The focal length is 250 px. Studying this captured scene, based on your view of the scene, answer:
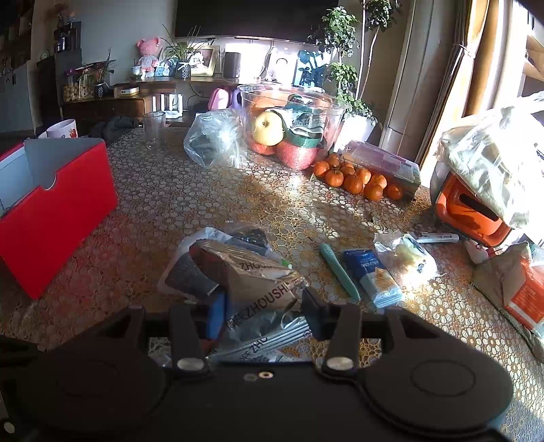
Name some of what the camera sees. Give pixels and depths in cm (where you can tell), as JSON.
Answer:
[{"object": "plastic bag", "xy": [211, 139], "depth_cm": 44.6}, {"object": "clear bag", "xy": [408, 258]}, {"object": "clear fruit bowl", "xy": [289, 126]}, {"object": "glass", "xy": [154, 128]}, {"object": "crumpled foil snack bag", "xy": [258, 282], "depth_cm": 13.2}, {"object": "red open box", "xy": [58, 211], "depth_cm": 22.4}]

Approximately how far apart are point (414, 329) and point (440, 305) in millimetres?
275

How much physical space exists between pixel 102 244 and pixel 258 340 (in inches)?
10.47

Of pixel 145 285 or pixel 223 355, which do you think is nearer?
pixel 223 355

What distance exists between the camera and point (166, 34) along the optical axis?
1.468 meters

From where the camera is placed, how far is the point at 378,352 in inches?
8.47

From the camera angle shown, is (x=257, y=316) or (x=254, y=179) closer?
(x=257, y=316)

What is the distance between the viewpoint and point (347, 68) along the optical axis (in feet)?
4.373

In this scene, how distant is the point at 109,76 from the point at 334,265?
8.428 ft

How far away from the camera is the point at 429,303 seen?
27.3cm

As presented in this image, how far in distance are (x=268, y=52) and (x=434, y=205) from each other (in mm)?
1736

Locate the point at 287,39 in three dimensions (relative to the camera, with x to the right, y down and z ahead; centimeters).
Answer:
(14.2, -133.9, 137.8)

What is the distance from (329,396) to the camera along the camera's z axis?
0.046 m

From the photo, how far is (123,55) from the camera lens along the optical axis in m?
1.601

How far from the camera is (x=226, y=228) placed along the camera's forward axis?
1.109 feet

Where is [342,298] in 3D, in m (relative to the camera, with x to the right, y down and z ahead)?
(0.086, 0.074, 0.272)

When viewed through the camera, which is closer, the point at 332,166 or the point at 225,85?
the point at 332,166

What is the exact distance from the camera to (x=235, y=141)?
46.9 centimetres
